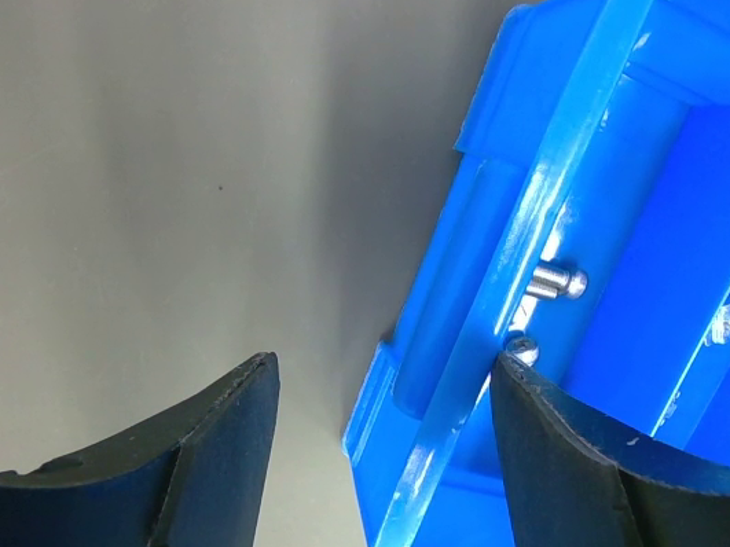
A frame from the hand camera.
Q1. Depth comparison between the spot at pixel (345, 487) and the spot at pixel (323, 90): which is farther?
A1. spot at pixel (345, 487)

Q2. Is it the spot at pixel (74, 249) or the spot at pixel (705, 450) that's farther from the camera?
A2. spot at pixel (705, 450)

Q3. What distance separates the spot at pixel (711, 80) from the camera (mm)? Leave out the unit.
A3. 176

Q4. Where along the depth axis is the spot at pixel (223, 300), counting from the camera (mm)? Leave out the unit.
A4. 205

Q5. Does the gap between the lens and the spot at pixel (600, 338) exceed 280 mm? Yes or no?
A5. no

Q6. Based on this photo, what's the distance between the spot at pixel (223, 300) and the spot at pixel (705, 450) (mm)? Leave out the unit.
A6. 228

